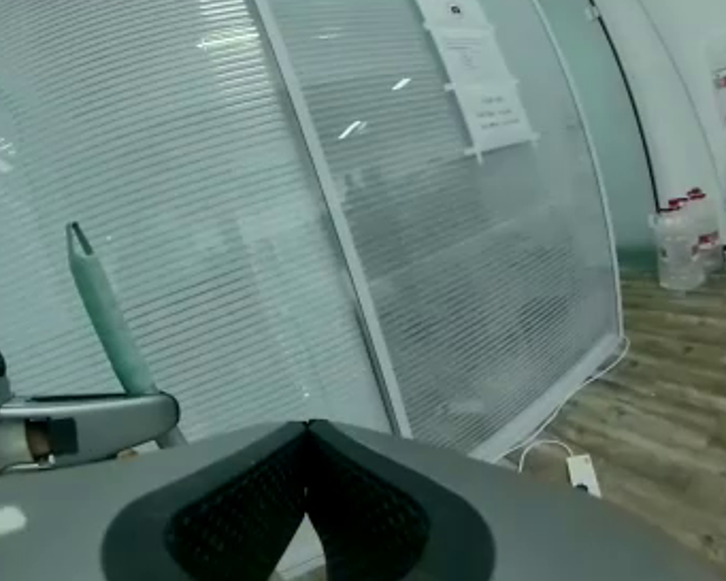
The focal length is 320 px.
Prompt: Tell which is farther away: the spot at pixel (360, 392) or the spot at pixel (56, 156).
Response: spot at pixel (360, 392)

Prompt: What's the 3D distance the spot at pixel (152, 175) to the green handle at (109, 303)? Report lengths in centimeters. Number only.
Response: 59.7

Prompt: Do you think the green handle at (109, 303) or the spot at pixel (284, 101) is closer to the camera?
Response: green handle at (109, 303)

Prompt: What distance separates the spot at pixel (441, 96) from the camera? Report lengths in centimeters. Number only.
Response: 89.8

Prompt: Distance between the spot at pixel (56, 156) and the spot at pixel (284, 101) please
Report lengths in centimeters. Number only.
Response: 57.4

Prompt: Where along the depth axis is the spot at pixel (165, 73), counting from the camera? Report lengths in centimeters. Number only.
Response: 57.7

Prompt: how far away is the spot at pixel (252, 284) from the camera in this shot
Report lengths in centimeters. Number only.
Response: 73.2

